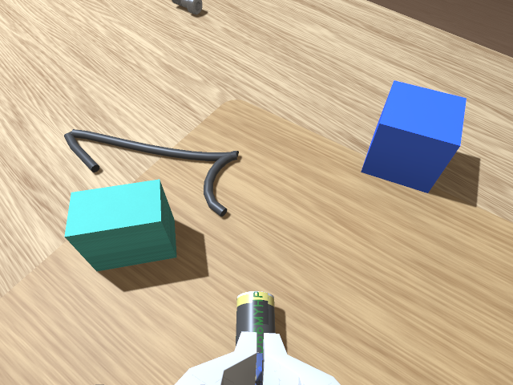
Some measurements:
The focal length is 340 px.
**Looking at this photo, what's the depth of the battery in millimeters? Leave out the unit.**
177

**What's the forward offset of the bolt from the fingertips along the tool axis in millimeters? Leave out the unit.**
242

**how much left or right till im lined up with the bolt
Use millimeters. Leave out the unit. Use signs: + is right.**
-77

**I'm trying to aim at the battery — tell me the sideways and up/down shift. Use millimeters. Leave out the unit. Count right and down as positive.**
-2, -4

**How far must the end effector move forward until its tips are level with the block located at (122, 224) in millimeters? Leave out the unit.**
31

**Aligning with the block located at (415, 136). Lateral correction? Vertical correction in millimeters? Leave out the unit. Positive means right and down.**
+100, -104

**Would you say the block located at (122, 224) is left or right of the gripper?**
left

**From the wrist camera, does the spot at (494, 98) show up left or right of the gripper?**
right

